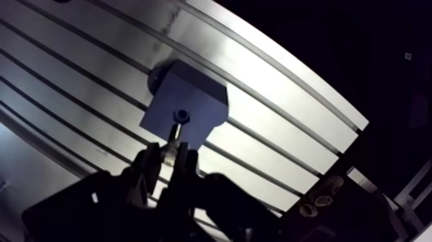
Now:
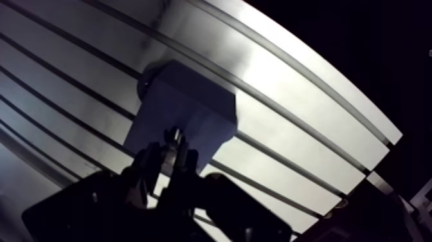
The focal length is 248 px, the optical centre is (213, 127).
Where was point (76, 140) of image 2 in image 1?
[90, 128]
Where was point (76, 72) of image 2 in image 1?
[94, 68]
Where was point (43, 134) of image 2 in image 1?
[58, 124]
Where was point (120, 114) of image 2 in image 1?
[133, 105]
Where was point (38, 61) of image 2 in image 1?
[59, 58]
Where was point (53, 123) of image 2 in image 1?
[68, 113]
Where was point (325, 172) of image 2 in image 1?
[303, 153]
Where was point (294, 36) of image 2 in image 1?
[274, 41]
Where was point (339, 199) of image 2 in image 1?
[317, 179]
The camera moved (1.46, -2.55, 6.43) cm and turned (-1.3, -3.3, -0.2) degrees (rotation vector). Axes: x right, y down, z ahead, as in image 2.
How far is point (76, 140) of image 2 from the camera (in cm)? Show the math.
Match in image 1: (90, 128)
Lens distortion: too large to triangulate
Estimated depth: about 30.5 cm
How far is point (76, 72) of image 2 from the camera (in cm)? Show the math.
Match in image 1: (94, 68)
Lens distortion: too large to triangulate
Estimated depth: about 25.8 cm
